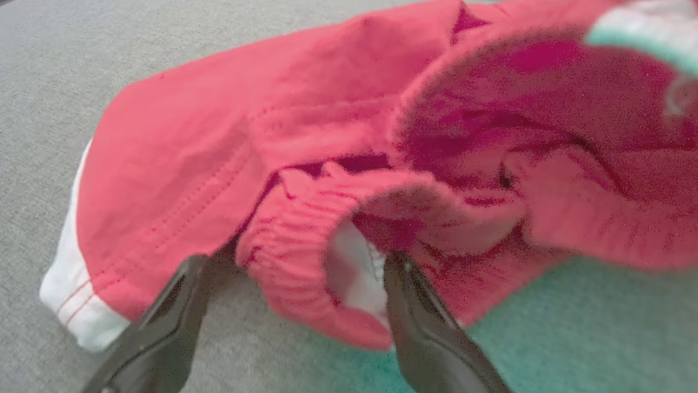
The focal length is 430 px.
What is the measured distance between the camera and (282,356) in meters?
0.11

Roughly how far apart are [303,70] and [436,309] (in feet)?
0.25

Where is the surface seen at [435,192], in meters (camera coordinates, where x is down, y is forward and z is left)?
(-0.001, 0.097, -0.019)

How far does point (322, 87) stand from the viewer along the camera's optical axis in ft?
0.41

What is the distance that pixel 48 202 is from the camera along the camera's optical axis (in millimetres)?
163

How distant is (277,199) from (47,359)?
9.1cm

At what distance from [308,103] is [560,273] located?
86 millimetres

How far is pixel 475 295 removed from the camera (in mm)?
118

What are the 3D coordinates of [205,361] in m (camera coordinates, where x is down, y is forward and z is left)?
(0.047, 0.114, 0.041)

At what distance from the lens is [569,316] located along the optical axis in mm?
119

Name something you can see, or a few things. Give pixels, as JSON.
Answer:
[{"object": "waistband", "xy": [299, 275]}]

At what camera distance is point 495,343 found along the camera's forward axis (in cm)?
11.4

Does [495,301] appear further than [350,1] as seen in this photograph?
No

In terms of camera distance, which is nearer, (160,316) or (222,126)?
(160,316)

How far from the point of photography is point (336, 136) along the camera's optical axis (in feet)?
0.38

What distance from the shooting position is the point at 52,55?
0.27 meters

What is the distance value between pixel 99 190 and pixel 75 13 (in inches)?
11.35

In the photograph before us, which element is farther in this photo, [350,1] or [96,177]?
[350,1]
